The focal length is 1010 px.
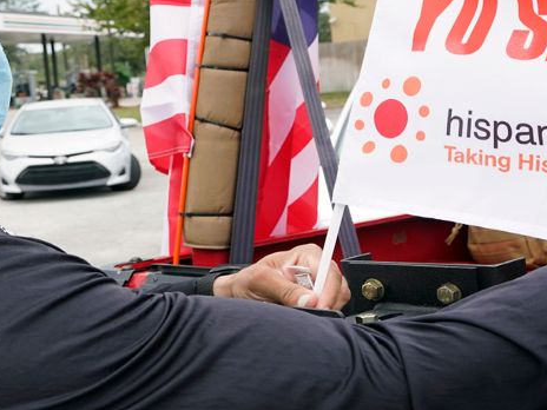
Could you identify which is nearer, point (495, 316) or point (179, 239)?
point (495, 316)

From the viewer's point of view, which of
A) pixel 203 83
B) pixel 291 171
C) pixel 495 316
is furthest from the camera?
pixel 291 171

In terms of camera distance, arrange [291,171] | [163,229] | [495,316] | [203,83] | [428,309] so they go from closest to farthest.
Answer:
[495,316], [428,309], [203,83], [291,171], [163,229]

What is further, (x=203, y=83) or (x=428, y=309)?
(x=203, y=83)

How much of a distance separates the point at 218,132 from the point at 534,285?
4.99ft

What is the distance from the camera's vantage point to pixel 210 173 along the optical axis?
2596 mm

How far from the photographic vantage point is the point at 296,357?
1.20 metres

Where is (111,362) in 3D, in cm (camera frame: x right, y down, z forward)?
(-19, 18, 121)

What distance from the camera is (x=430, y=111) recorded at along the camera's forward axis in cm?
160

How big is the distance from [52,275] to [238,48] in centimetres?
138

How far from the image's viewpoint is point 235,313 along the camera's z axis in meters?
1.26

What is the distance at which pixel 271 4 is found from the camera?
2585 millimetres

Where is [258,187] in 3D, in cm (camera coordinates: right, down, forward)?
(-4, -4, 265)

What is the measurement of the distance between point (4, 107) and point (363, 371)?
0.92 meters

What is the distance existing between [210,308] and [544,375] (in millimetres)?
416

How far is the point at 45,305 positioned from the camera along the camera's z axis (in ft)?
4.12

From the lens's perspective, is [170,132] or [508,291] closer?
[508,291]

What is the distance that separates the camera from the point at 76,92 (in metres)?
43.0

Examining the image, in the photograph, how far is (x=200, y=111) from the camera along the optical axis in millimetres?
2611

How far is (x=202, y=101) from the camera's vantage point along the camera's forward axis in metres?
2.61

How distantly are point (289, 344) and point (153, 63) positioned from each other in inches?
80.8

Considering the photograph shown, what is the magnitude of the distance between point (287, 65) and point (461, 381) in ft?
6.33

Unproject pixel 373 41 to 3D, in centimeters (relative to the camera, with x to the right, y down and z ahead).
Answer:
(17, -27, 166)
